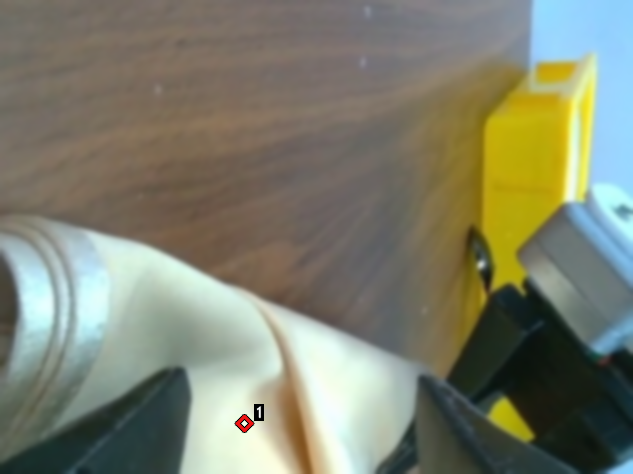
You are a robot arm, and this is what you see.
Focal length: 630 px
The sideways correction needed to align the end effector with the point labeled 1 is 0.016 m to the left.
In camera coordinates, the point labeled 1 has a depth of 0.168 m.
